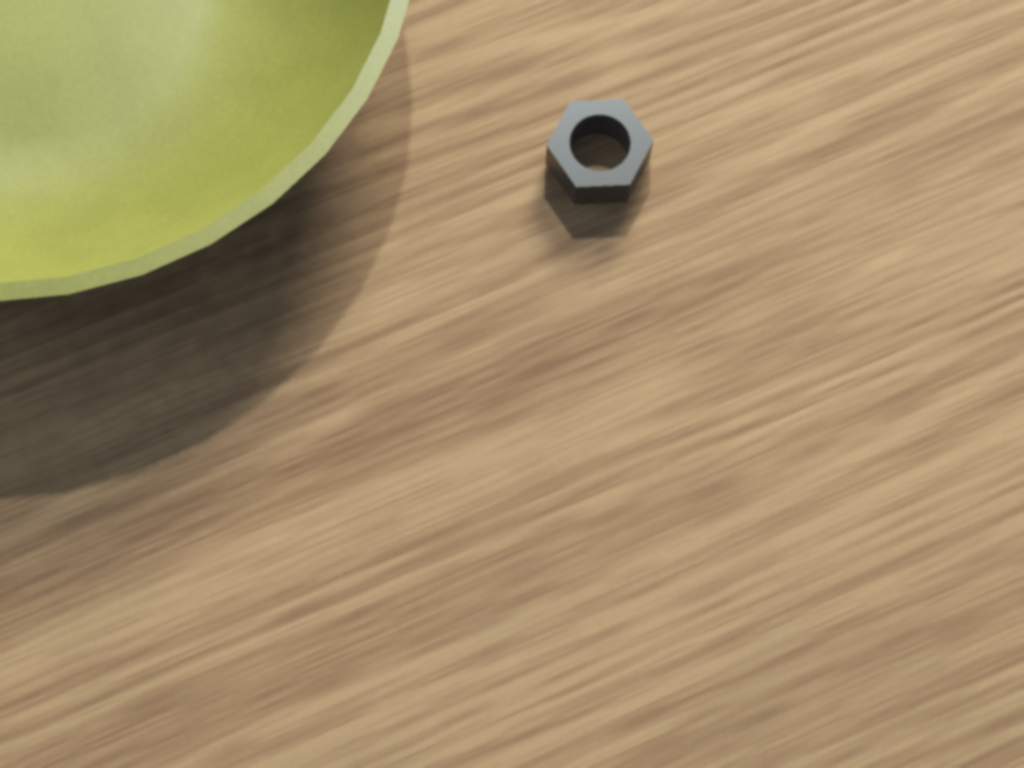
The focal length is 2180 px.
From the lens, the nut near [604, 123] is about 38.2 centimeters away.
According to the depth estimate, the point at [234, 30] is 38.7 centimeters from the camera.
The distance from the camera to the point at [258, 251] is 37.9 centimeters.
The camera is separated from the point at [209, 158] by 37.4 centimeters.
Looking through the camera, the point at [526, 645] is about 36.0 centimeters away.
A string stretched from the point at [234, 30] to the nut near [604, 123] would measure 6.8 centimeters.
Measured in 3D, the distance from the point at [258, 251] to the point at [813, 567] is 11.0 centimeters.
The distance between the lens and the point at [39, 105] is 38.2 centimeters.
